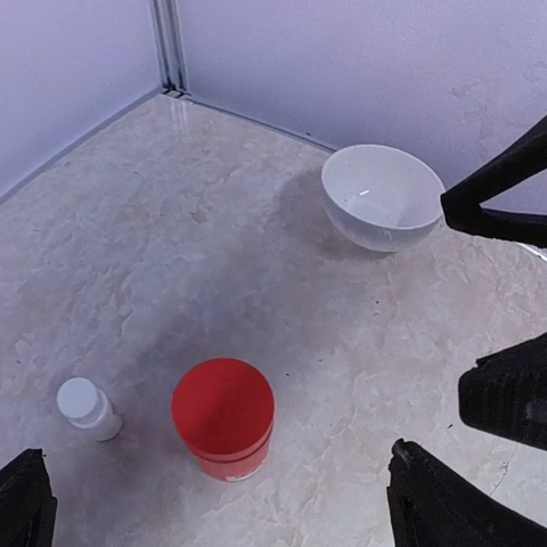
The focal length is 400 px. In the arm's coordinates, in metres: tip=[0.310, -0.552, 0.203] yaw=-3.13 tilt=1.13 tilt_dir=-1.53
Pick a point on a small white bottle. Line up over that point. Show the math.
Small white bottle: pixel (82, 401)
Going straight down, the gripper lands at: (238, 519)
Error right in the image: about -0.098 m
Error up in the image: about 0.070 m
Image right, in the arm's axes = (cos(yaw), sin(yaw)) = (cos(-3.13), sin(-3.13)) = (-1.000, -0.012)
Image up, in the arm's axes = (-sin(yaw), cos(yaw)) = (0.012, -1.000)
Move = error right * image right + error up * image up = -0.098 * (-1.000, -0.012) + 0.070 * (0.012, -1.000) = (0.099, -0.069) m
Target = tip + move = (0.310, -0.552) + (0.099, -0.069) = (0.409, -0.621) m
Distance to move = sqrt(0.099^2 + (-0.069)^2) = 0.121 m
Already lined up (within 0.02 m)? 0.121 >= 0.02, so no
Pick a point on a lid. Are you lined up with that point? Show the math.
Lid: pixel (225, 398)
Going straight down, the gripper lands at: (238, 519)
Error right in the image: about -0.002 m
Error up in the image: about 0.053 m
Image right, in the arm's axes = (cos(yaw), sin(yaw)) = (cos(-3.13), sin(-3.13)) = (-1.000, -0.012)
Image up, in the arm's axes = (-sin(yaw), cos(yaw)) = (0.012, -1.000)
Move = error right * image right + error up * image up = -0.002 * (-1.000, -0.012) + 0.053 * (0.012, -1.000) = (0.003, -0.053) m
Target = tip + move = (0.310, -0.552) + (0.003, -0.053) = (0.313, -0.605) m
Distance to move = sqrt(0.003^2 + (-0.053)^2) = 0.053 m
Lined up (within 0.02 m)? 0.053 >= 0.02, so no
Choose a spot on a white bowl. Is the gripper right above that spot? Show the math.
White bowl: pixel (381, 193)
Going straight down, the gripper lands at: (238, 519)
Error right in the image: about 0.157 m
Error up in the image: about 0.273 m
Image right, in the arm's axes = (cos(yaw), sin(yaw)) = (cos(-3.13), sin(-3.13)) = (-1.000, -0.012)
Image up, in the arm's axes = (-sin(yaw), cos(yaw)) = (0.012, -1.000)
Move = error right * image right + error up * image up = 0.157 * (-1.000, -0.012) + 0.273 * (0.012, -1.000) = (-0.154, -0.275) m
Target = tip + move = (0.310, -0.552) + (-0.154, -0.275) = (0.156, -0.827) m
Distance to move = sqrt((-0.154)^2 + (-0.275)^2) = 0.315 m
Lined up (within 0.02 m)? 0.315 >= 0.02, so no
